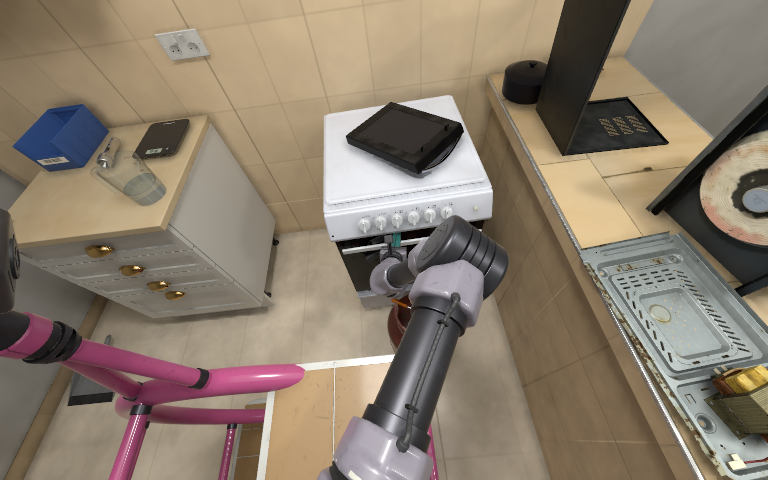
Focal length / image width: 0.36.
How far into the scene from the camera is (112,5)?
94.8cm

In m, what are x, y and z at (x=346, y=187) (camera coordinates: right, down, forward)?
(-0.126, -0.176, 0.990)

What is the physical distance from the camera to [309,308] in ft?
5.57

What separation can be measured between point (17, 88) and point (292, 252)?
4.300 ft

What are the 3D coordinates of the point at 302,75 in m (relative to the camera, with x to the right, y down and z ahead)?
(-0.323, -0.652, 1.171)

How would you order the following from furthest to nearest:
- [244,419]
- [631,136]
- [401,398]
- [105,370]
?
[244,419] → [631,136] → [105,370] → [401,398]

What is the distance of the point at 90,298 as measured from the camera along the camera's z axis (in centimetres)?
176.3

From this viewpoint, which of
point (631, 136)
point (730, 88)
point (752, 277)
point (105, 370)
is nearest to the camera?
point (105, 370)

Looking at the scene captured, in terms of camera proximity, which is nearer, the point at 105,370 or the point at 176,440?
the point at 105,370

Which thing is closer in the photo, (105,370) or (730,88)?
(105,370)

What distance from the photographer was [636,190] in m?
0.83

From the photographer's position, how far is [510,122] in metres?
1.05

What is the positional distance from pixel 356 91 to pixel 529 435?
1.64 metres

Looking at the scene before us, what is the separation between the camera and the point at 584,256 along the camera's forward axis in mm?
716

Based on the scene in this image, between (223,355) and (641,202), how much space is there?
1.90m

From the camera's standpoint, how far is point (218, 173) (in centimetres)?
131.6

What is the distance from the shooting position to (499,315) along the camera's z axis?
156.9cm

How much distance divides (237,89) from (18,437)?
74.53 inches

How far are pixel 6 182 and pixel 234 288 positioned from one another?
1.25 metres

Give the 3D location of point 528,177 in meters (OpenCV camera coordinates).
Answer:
(0.475, -0.205, 0.971)

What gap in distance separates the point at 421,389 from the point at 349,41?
1186 mm

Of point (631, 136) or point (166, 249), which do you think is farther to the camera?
point (166, 249)

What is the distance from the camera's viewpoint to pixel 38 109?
3.943 ft
